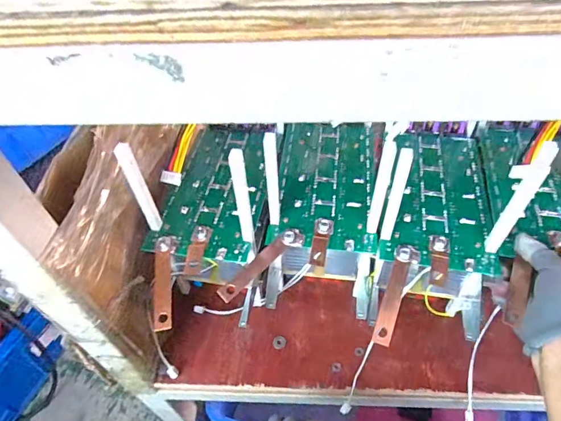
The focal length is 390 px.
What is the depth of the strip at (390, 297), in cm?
41.9
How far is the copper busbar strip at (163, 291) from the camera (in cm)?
43.0
